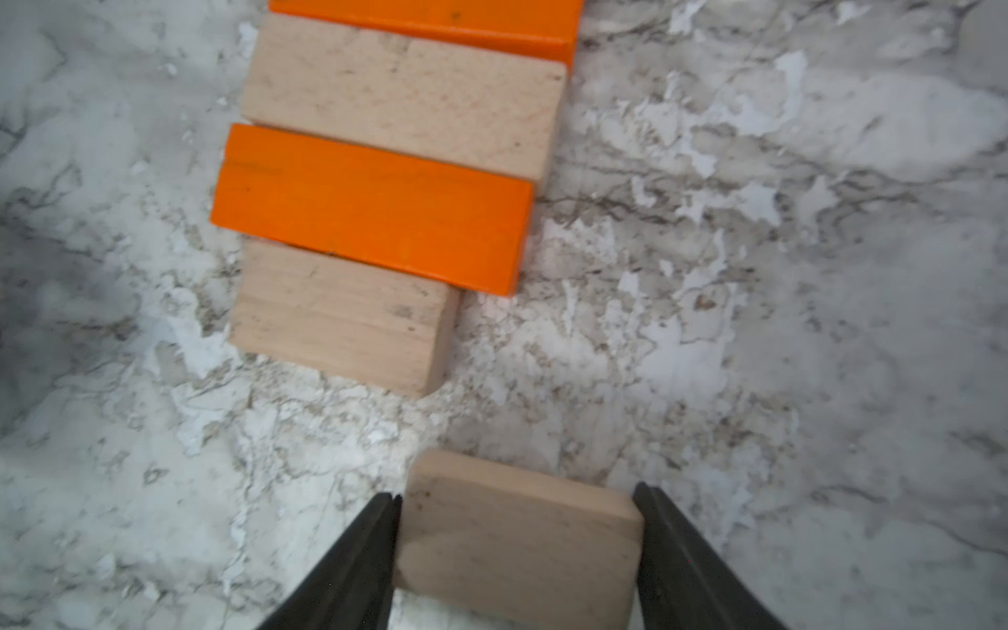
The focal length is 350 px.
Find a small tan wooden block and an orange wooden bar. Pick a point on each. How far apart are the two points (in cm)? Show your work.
Small tan wooden block: at (520, 545), depth ≈ 8.2 cm
Orange wooden bar: at (432, 219), depth ≈ 9.0 cm
Difference across the image ≈ 7.6 cm
Depth difference = 9.0 − 8.2 = 0.8 cm
Distance = √(difference across the image² + depth difference²) = √(7.6² + 0.8²) = 7.6 cm
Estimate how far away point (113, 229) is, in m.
0.117
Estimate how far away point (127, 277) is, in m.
0.115
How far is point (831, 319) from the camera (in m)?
0.093
